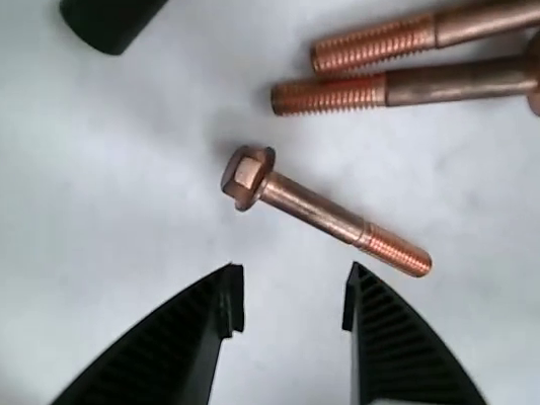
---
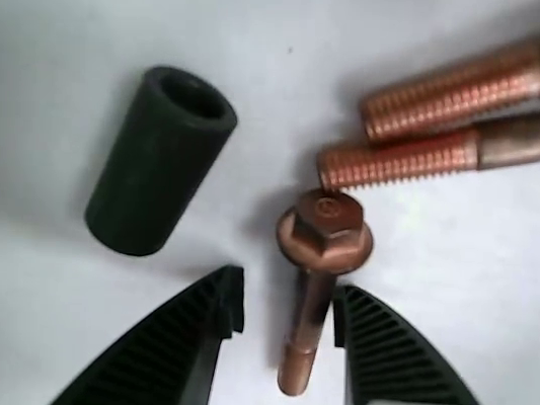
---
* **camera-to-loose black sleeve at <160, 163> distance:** 81 millimetres
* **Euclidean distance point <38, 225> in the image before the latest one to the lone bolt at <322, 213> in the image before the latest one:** 106 millimetres
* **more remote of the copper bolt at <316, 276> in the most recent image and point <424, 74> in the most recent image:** the copper bolt at <316, 276> in the most recent image
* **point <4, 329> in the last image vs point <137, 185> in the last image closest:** point <137, 185> in the last image
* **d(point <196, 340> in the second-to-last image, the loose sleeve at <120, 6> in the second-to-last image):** 81 millimetres
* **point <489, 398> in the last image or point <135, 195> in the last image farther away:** point <489, 398> in the last image
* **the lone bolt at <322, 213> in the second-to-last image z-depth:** 144 millimetres
